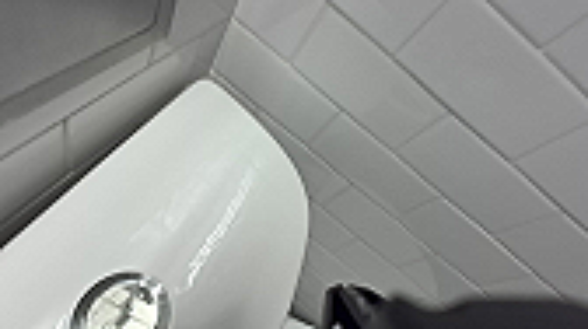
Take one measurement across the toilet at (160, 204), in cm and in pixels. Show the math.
Actual span ≈ 20.7 cm
Edges: (54, 204), (306, 204)
Apparent span = 306 - 54 = 252 px
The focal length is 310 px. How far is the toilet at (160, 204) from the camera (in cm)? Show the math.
Distance = focal length * actual span / apparent span = 310 * 20.7 / 252 = 25.5 cm
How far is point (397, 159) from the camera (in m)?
0.35
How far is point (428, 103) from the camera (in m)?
0.30
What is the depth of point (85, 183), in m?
0.23
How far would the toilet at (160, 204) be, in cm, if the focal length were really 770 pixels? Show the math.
Distance = focal length * actual span / apparent span = 770 * 20.7 / 252 = 63.2 cm
